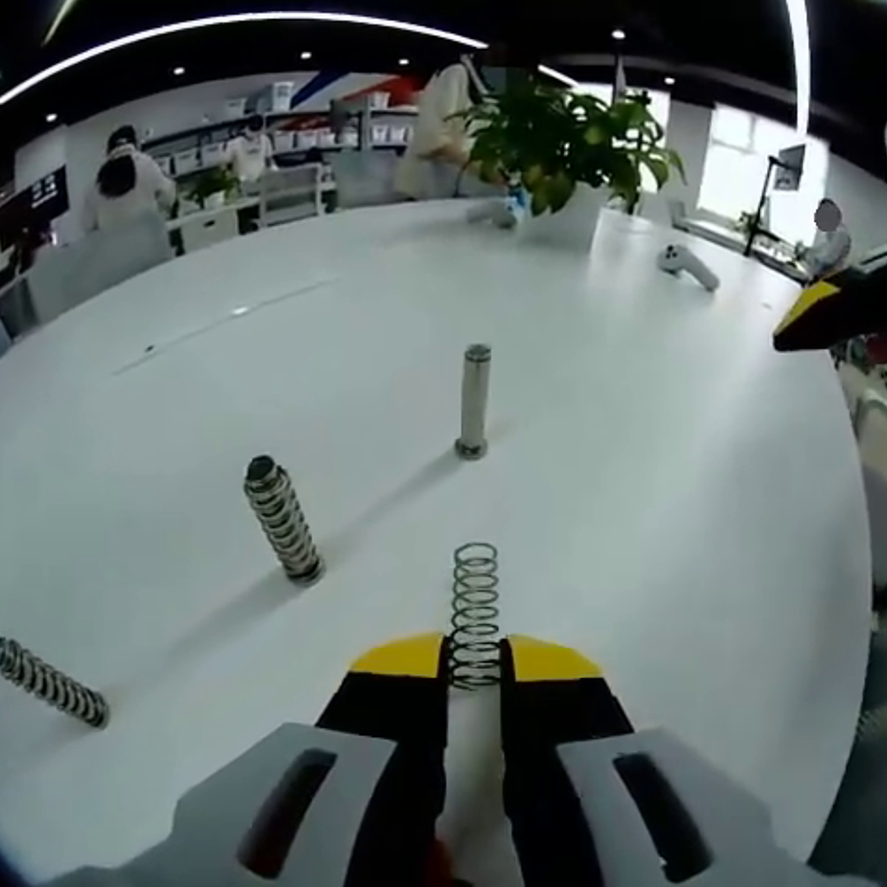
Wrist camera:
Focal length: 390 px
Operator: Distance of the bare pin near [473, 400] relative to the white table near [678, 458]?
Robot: 5.1 inches
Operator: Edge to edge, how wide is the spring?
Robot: 0.7 inches
